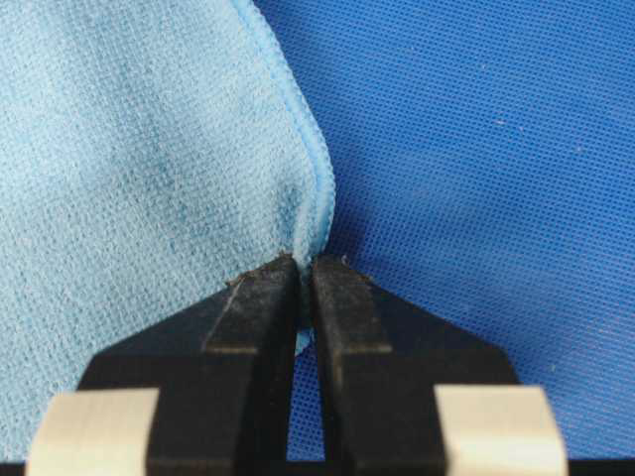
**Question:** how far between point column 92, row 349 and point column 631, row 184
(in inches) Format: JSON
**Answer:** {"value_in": 5.3}

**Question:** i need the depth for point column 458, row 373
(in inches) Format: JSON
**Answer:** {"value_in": 3.2}

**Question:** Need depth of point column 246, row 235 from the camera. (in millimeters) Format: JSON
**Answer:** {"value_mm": 151}

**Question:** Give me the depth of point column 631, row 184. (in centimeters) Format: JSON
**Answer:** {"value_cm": 16.0}

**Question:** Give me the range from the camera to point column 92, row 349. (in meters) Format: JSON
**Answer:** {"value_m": 0.147}

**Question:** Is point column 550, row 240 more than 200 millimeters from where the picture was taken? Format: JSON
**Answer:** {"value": false}

